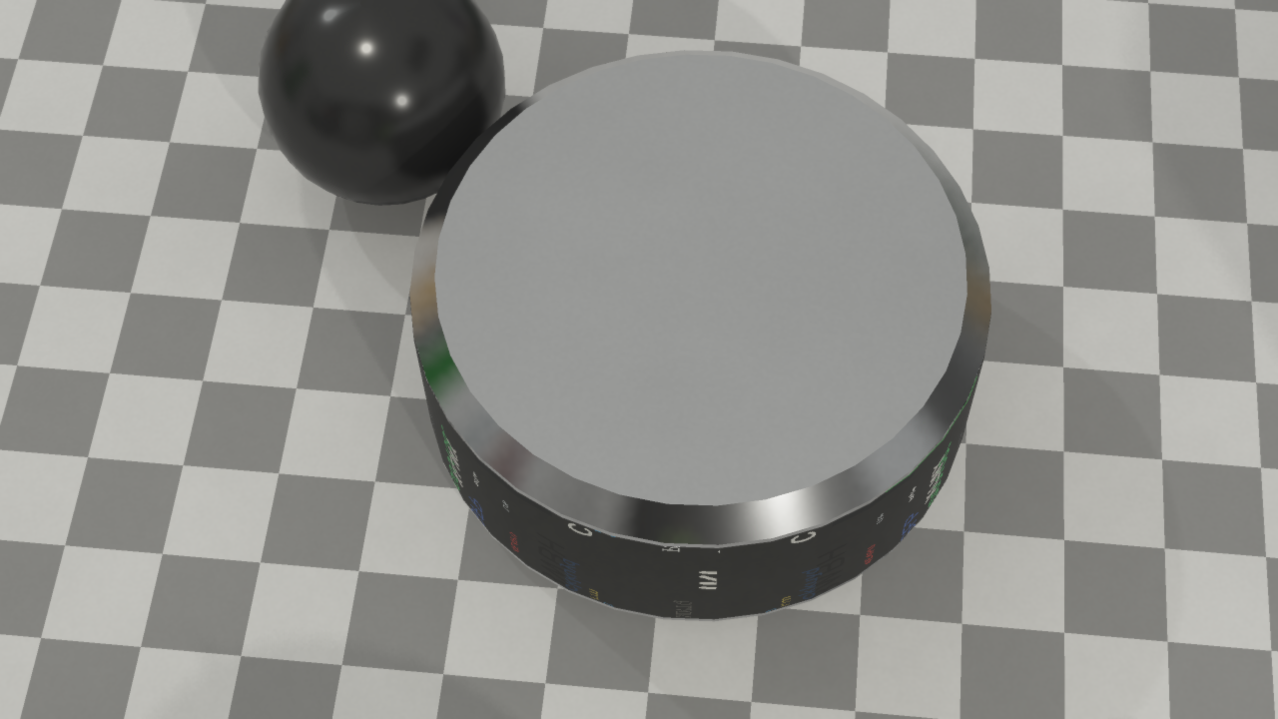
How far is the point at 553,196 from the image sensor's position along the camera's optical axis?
11.97 inches

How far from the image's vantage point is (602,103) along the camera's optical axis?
312mm

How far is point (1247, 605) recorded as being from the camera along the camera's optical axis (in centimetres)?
30.8

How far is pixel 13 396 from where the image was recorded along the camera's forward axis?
328 mm

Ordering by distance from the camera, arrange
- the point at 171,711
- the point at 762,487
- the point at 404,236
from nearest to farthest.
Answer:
the point at 762,487 → the point at 171,711 → the point at 404,236

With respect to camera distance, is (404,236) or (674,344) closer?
(674,344)

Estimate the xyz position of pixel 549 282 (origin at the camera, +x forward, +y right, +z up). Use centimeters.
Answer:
(29.7, -1.3, 1.1)

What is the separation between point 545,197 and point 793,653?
0.08 metres

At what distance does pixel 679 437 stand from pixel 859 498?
0.086 feet

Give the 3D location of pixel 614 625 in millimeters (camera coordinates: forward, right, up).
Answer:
(308, -4, -40)

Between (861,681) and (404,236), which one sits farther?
(404,236)

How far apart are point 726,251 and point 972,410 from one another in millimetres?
54

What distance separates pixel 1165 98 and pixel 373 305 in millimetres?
140

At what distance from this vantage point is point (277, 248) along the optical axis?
342mm

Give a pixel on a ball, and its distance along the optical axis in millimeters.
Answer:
(379, 92), 314 millimeters

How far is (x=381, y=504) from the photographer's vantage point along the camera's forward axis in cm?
31.8

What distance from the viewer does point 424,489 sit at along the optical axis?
1.047 ft

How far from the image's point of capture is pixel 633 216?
0.30m
